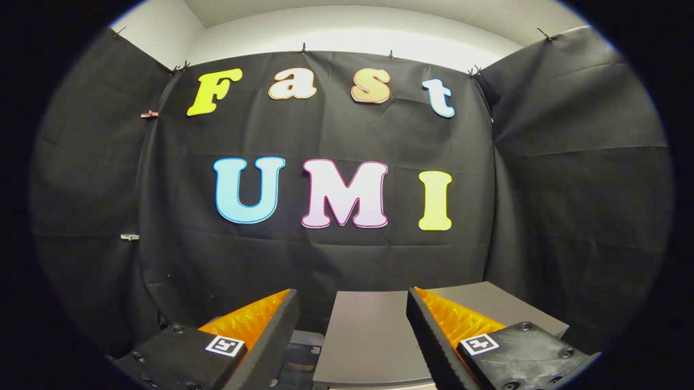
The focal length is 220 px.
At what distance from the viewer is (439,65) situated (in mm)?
1042

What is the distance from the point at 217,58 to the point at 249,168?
3.135ft

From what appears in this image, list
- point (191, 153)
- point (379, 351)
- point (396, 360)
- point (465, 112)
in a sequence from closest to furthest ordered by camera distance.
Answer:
1. point (396, 360)
2. point (379, 351)
3. point (191, 153)
4. point (465, 112)

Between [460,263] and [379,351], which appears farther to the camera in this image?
[460,263]

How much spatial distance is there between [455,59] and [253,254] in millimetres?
1654

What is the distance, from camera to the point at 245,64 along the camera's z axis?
96.0cm

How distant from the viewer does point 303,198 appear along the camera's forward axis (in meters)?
0.884

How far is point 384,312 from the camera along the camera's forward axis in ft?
1.139

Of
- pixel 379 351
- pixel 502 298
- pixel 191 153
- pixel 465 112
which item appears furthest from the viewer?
pixel 465 112

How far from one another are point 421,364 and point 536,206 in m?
0.844

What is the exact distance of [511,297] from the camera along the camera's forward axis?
1.066 feet

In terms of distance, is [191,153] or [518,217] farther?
[191,153]

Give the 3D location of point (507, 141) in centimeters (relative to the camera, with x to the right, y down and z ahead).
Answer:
(74.5, -29.6, 81.5)

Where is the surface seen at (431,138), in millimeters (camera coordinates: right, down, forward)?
(395, -313, 976)

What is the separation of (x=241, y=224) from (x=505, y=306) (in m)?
0.917

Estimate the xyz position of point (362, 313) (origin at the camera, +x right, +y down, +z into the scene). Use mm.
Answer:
(26, 244, 347)

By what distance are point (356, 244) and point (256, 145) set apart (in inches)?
25.31

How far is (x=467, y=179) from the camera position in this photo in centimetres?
93.6

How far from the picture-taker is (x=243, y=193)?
2.805ft

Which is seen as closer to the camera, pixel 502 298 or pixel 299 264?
pixel 502 298

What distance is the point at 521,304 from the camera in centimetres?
28.6

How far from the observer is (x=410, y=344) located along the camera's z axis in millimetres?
239

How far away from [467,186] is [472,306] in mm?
752
